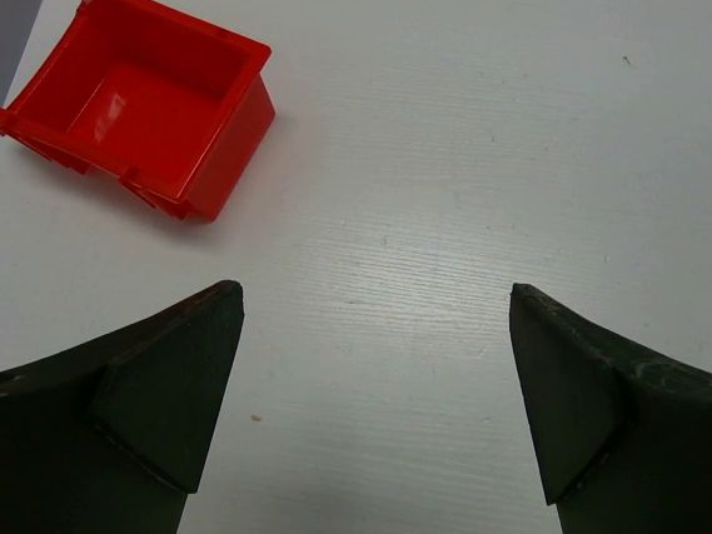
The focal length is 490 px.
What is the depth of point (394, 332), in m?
0.350
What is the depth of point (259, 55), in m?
0.318
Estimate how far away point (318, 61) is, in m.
0.409
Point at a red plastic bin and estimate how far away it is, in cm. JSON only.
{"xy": [148, 95], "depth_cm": 39.7}
